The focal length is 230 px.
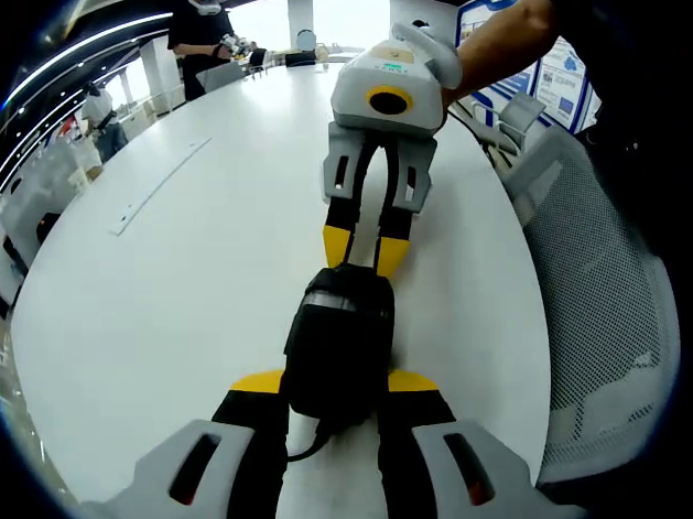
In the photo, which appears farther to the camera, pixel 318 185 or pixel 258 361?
pixel 318 185

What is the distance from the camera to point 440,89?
0.342 ft

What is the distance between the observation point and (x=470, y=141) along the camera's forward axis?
412mm

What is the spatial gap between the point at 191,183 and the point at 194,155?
0.389ft

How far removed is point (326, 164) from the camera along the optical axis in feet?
0.55

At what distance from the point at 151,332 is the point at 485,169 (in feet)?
1.73

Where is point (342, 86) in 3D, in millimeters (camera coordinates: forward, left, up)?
(109, 2, 101)

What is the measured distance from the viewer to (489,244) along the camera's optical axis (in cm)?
23.5

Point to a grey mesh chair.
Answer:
(594, 271)

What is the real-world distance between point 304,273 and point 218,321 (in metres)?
0.09

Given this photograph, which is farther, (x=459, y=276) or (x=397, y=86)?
(x=459, y=276)

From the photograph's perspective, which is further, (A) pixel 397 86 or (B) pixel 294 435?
(B) pixel 294 435

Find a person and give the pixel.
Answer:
(204,21)

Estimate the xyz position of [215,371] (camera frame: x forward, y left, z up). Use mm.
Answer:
(149, 105, -90)

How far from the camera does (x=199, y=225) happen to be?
24.3cm

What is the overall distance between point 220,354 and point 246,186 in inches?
8.65

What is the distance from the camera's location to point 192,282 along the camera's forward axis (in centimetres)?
19.6

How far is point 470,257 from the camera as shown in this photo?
0.22 m

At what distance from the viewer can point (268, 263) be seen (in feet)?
0.70

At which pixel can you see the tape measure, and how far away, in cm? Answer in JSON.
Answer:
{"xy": [340, 337], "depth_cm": 8.6}
